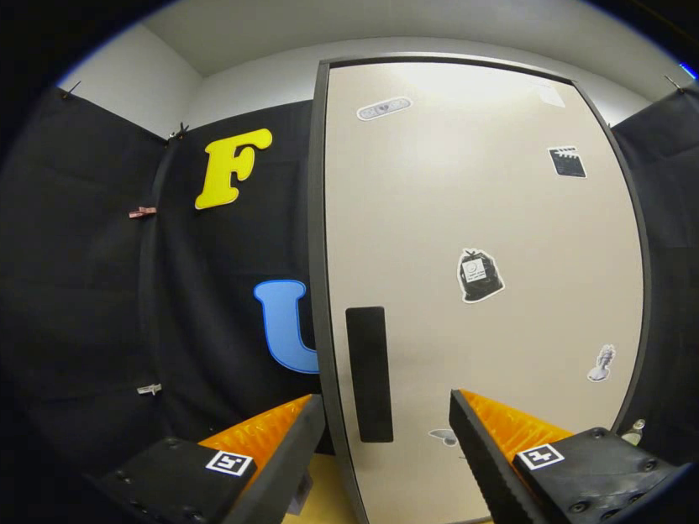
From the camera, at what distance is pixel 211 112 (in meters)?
0.843

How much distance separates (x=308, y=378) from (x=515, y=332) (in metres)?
0.628

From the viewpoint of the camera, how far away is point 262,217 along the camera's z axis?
751 millimetres

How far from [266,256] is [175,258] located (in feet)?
1.083

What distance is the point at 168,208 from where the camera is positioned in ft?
2.552

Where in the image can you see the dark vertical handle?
[369,374]

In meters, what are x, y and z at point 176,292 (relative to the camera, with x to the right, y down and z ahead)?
(-0.548, 0.098, 0.741)

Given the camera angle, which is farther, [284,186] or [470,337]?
[284,186]

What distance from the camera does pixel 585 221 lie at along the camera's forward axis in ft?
0.617

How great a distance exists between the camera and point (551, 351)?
0.183 meters

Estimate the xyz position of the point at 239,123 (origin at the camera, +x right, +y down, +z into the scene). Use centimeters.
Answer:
(-39.9, -56.0, 79.6)

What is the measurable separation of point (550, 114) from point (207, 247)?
2.837 ft

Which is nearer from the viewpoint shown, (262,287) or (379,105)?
(379,105)

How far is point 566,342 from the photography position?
18.0cm

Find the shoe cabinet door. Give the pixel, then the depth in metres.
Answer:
[478,285], 0.206 metres

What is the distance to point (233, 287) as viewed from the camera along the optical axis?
29.28 inches

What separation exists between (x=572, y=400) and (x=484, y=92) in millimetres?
390

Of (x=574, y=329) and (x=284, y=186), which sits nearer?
(x=574, y=329)

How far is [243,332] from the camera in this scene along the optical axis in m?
0.723
